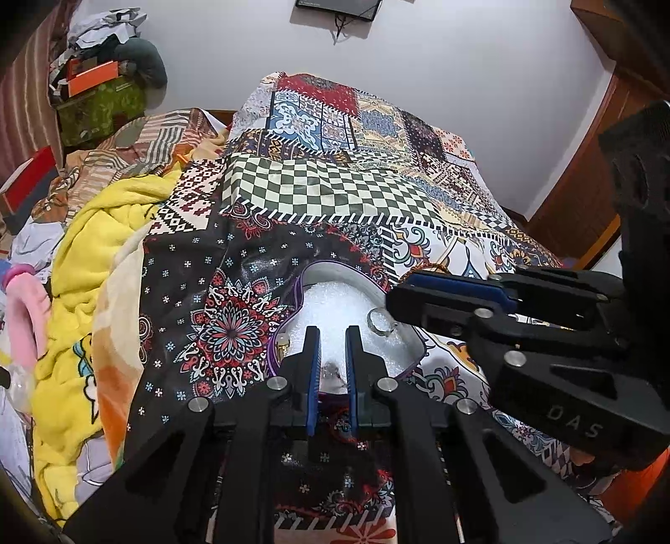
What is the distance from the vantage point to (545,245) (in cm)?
169.4

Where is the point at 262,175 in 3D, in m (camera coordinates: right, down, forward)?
(-0.083, -0.105, 0.267)

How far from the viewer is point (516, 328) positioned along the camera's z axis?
0.07m

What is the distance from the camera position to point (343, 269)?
0.628 feet

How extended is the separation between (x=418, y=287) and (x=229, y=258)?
5.60 inches

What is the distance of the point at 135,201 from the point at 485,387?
0.47 metres

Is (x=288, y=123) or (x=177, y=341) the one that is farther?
(x=288, y=123)

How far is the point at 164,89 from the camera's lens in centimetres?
100.1

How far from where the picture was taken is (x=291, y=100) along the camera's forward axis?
512mm

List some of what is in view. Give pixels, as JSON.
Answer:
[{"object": "silver ring", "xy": [379, 321]}, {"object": "yellow blanket", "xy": [79, 268]}]

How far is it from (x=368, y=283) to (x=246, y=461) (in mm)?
156

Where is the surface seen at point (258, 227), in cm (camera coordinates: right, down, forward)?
(-6.9, -3.7, 22.1)

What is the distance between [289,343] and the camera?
148mm

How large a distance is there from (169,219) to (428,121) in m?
1.63

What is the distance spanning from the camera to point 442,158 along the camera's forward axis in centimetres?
68.0

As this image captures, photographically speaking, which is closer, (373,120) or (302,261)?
(302,261)

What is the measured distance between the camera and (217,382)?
5.56 inches

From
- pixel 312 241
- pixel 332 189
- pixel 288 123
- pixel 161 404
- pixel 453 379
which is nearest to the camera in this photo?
pixel 161 404
